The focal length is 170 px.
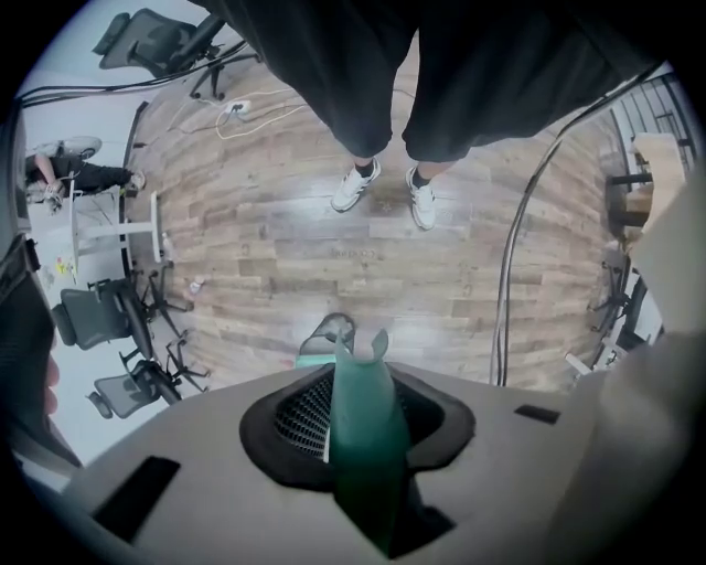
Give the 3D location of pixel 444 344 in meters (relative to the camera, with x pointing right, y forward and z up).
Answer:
(0.519, 0.851, -0.367)

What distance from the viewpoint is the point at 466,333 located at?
2.697 ft

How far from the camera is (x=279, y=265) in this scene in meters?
0.832

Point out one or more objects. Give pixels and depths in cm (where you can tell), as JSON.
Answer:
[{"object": "green grip", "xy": [366, 436]}, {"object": "trash can", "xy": [329, 328], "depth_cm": 73.2}, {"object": "dustpan", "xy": [311, 359]}]

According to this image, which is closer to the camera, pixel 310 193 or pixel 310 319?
pixel 310 193

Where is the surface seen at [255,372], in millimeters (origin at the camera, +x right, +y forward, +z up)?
(-756, 1070, -702)

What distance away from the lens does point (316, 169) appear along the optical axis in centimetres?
70.4

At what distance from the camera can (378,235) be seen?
2.483ft

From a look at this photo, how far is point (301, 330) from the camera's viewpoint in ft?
3.013

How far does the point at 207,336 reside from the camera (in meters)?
1.042

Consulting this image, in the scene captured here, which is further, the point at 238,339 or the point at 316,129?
the point at 238,339

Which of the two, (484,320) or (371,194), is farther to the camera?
(484,320)

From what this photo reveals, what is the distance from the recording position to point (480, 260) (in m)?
0.727

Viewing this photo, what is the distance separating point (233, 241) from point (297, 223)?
42.4 centimetres

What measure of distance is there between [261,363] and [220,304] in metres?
0.512

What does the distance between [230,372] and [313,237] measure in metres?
1.365

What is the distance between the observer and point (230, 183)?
743 millimetres

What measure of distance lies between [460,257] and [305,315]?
871 mm
